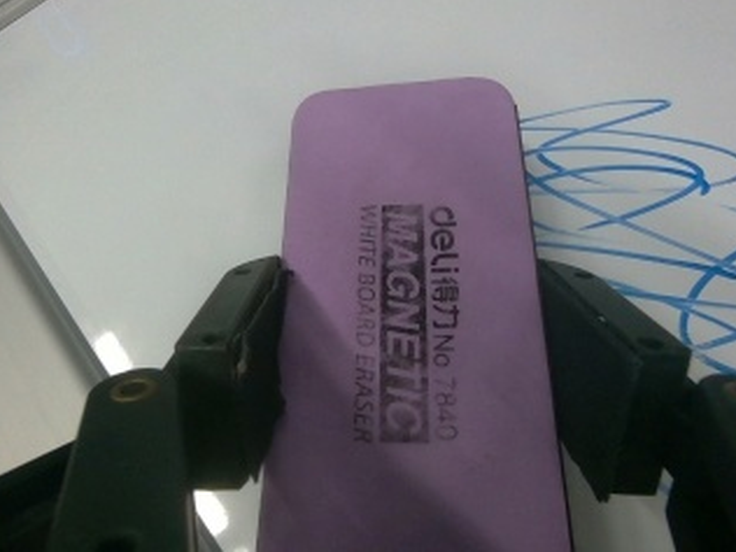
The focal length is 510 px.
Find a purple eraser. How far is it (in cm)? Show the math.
Position in the image: (413, 464)
Endpoints: (287, 315), (539, 315)
Span in the image = 539 - 287 = 252 px
Actual span ≈ 4.0 cm
Distance = focal length × actual span / span in the image = 510 × 4.0 / 252 = 8.1 cm
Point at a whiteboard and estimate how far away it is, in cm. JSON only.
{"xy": [122, 103], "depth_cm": 16.9}
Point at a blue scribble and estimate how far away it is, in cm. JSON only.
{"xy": [618, 173], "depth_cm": 13.3}
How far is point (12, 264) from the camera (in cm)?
14.7
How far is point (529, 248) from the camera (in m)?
0.08
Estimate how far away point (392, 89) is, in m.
0.10
